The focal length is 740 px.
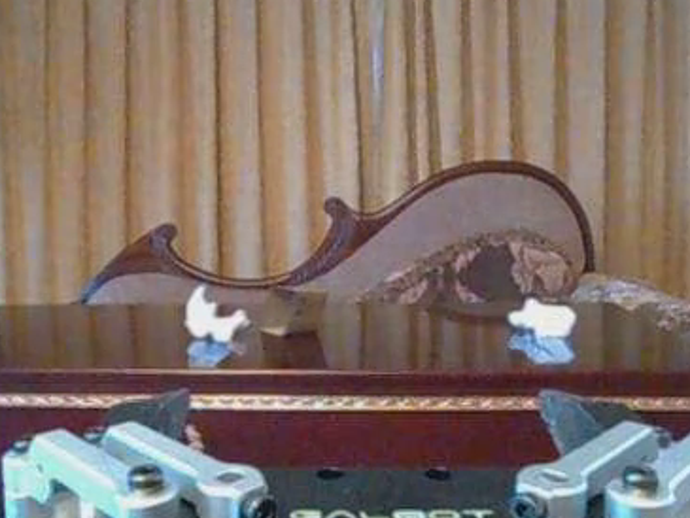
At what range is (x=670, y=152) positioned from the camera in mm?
2854

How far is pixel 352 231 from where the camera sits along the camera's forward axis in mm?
2387

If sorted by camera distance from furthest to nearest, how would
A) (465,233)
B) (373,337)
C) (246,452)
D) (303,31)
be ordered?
(303,31)
(465,233)
(373,337)
(246,452)

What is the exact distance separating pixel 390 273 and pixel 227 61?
115.5 cm

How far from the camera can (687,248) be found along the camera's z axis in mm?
2816

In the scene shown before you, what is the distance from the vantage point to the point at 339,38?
9.266ft

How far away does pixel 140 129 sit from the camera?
2.896 m

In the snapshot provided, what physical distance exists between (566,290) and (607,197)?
0.961m

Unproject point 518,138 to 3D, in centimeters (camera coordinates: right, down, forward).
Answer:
(67.5, -46.8, 286.5)

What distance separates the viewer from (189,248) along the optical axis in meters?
2.922

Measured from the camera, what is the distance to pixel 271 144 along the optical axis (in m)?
2.878

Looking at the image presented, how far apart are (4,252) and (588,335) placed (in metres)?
2.637

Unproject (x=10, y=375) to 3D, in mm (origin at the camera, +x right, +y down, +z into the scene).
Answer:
(-367, 127, 805)

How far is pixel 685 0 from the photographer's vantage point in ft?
9.128

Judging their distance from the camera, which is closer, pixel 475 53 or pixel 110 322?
pixel 110 322

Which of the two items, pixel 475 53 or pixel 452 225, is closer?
pixel 452 225

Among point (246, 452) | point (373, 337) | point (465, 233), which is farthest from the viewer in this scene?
point (465, 233)

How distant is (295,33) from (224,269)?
968 millimetres

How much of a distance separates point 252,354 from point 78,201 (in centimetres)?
232.0

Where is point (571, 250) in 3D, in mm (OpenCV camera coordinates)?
(701, -28, 2296)

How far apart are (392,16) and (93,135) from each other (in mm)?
1267

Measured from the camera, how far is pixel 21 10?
2.876 meters

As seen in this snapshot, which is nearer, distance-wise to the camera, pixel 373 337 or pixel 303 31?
pixel 373 337
